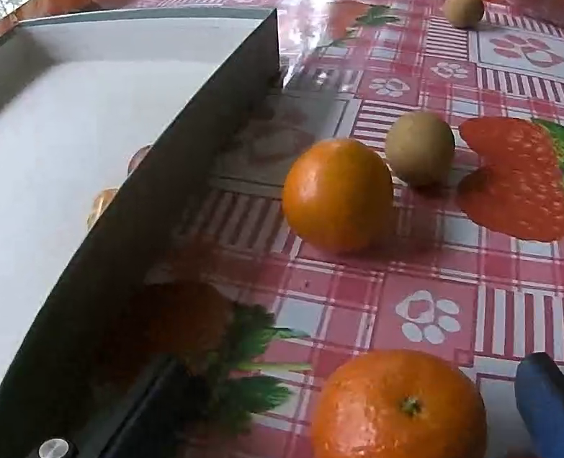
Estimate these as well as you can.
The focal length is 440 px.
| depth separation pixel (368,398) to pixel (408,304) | 47 mm |
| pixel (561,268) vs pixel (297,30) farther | Pixel (297,30) |
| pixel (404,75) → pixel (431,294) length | 133 mm |
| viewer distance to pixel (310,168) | 132 mm |
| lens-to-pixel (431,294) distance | 131 mm |
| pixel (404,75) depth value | 216 mm |
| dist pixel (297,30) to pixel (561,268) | 214 mm |
